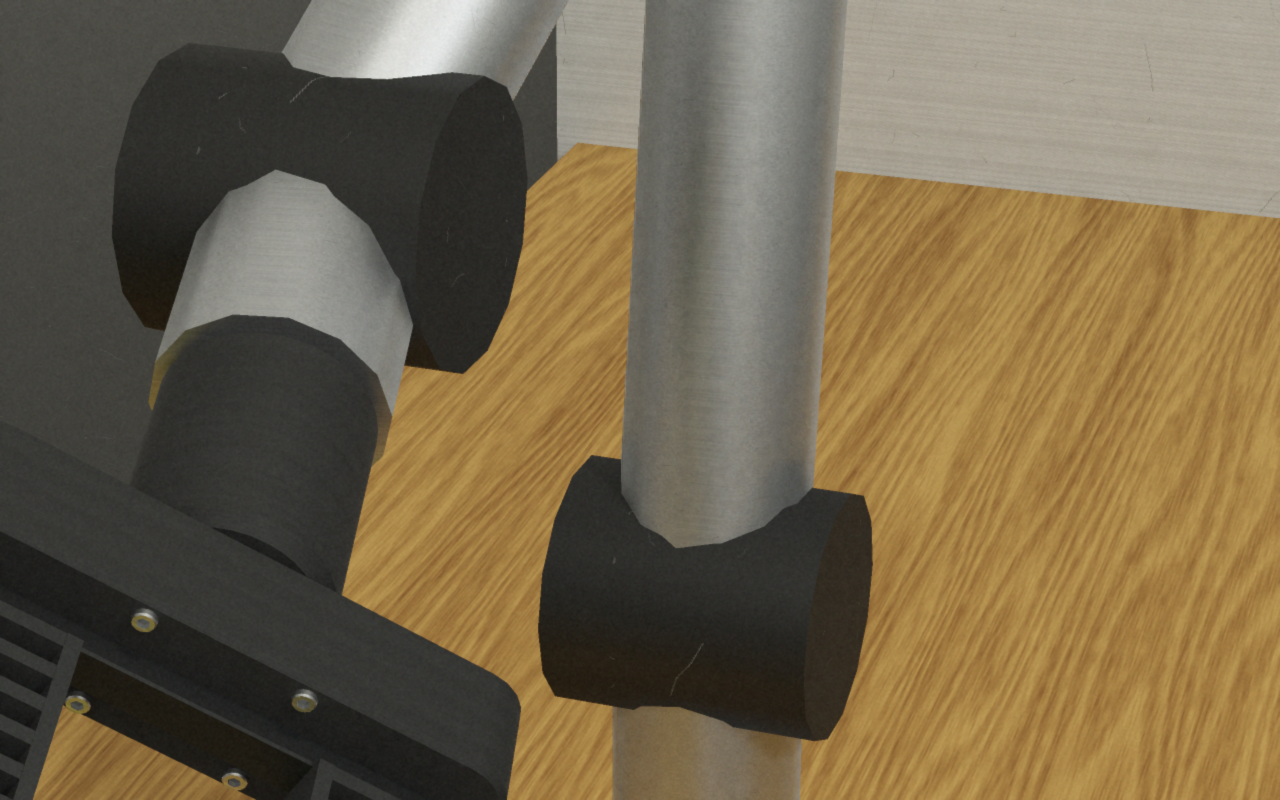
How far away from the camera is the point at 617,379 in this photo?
56.86 inches

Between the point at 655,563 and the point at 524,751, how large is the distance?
0.335 meters

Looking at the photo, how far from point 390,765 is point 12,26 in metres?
3.907

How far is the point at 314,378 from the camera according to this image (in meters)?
0.634

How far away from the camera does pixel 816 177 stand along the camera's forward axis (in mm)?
792

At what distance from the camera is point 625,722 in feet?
2.757

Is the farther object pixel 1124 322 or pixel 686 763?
pixel 1124 322

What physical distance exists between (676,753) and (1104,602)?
0.446 metres

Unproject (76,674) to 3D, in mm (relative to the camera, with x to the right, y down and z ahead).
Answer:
(-104, 51, 583)

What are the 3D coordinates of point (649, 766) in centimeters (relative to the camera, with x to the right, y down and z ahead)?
(0.3, 9.7, 83.7)

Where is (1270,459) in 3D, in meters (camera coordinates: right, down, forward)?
(0.273, 0.026, 1.367)

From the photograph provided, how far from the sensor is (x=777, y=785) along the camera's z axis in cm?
84.3

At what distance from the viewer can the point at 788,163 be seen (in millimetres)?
785

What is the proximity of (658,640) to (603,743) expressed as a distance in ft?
1.094

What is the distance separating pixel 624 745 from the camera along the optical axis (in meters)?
0.844

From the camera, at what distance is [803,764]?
1.124 meters

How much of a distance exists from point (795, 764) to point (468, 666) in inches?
9.93

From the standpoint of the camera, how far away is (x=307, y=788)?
1.935ft

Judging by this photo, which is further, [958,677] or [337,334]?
[958,677]

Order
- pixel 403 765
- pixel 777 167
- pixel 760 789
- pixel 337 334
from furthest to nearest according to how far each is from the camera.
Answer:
1. pixel 760 789
2. pixel 777 167
3. pixel 337 334
4. pixel 403 765

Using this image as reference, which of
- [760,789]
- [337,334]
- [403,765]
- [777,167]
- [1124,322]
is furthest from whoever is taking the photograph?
[1124,322]

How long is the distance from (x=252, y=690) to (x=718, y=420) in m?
0.234
